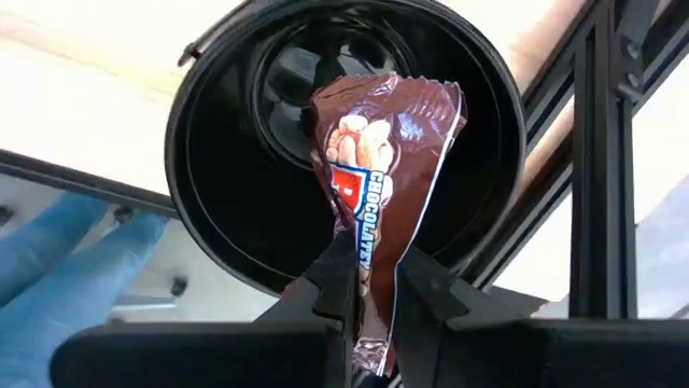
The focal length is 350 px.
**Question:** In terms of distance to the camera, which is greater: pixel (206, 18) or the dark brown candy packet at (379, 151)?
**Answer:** pixel (206, 18)

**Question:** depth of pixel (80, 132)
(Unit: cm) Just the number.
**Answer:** 24.2

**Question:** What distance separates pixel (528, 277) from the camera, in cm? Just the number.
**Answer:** 34.7

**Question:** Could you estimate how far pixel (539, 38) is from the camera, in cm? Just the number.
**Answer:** 23.4

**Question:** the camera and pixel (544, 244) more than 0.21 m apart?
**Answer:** yes

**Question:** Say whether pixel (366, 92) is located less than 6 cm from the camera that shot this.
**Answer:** no

